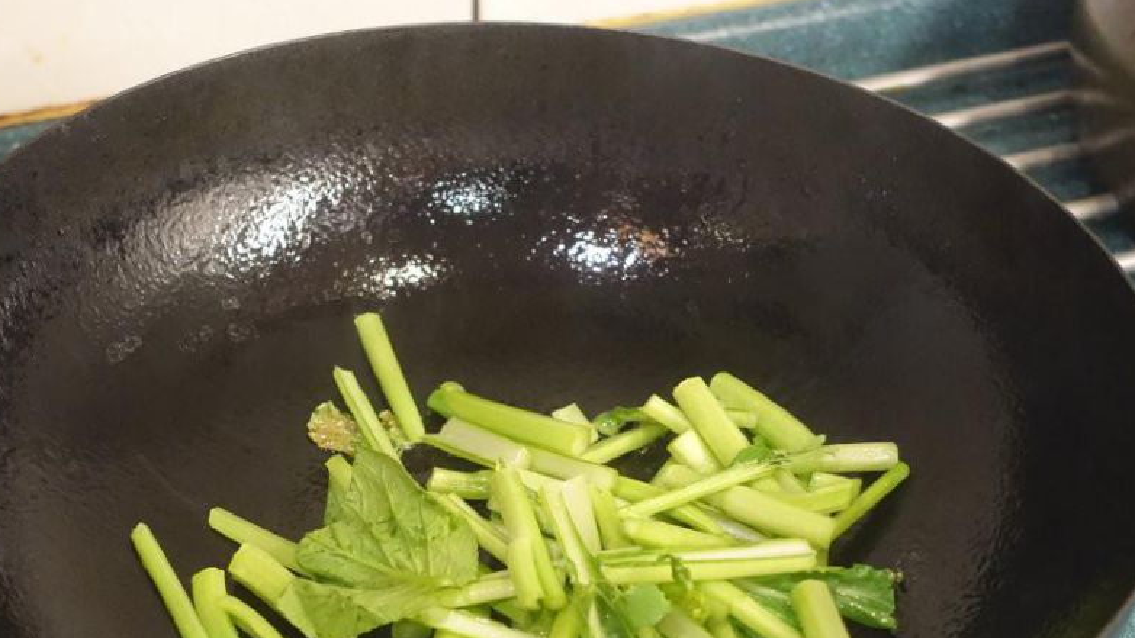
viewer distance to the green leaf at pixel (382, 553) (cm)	57.9
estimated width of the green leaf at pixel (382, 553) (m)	0.048
